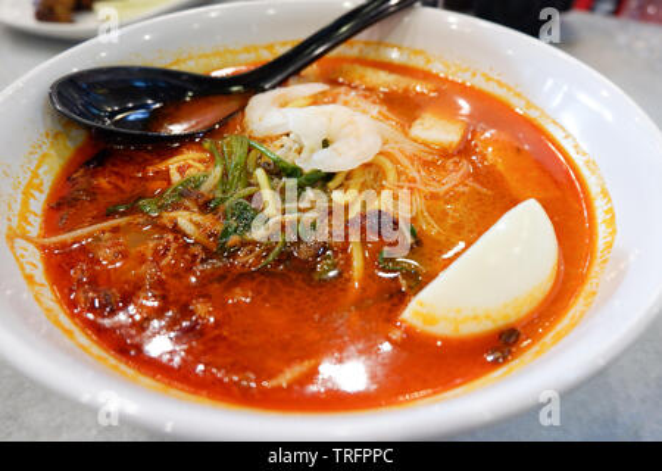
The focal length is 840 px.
Compare the cooked shrimp at (315,128) with the boiled egg wedge: which one is closer to the camera?
boiled egg wedge
real length of the cooked shrimp at (315,128), in inches? A rough figure will do. Leave out the unit.
2
Judging from the image, how far is the cooked shrimp at (315,128) from the boiled egg wedge at (492,278), in inches? A rough figure will do. Leave out the unit.
3
how wide the cooked shrimp at (315,128) is, in inches? A rough figure will do. Leave out the unit.
1
